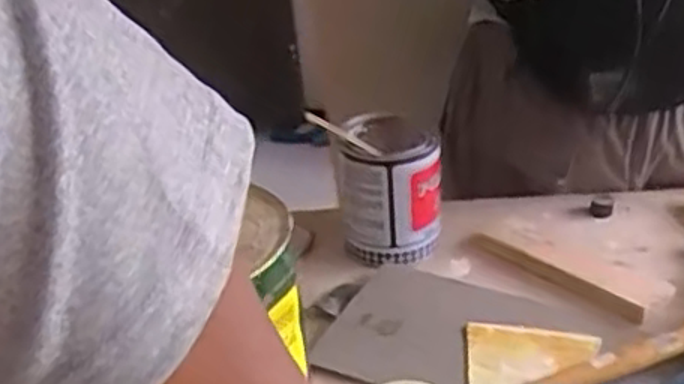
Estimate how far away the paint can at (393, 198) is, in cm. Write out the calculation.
Endpoints: (382, 112), (382, 264)
Real size ≈ 15.9 cm
Size in the image = 264 − 112 = 152 px
Focal length ≈ 900 px
Distance = focal length × real size / size in the image = 900 × 15.9 / 152 = 94.1 cm
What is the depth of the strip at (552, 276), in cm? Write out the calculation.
Endpoints: (476, 232), (644, 316)
Real size ≈ 18.8 cm
Size in the image = √((644 − 476)² + (316 − 232)²) = 188 px
Distance = focal length × real size / size in the image = 900 × 18.8 / 188 = 90.0 cm
